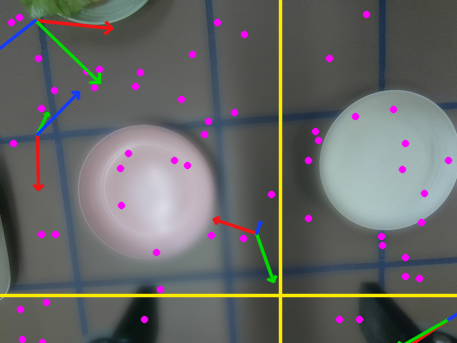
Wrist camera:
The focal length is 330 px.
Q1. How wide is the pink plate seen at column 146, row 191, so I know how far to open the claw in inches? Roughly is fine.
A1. 8 inches

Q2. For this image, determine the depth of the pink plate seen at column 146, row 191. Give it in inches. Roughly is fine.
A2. I'd say 20 inches.

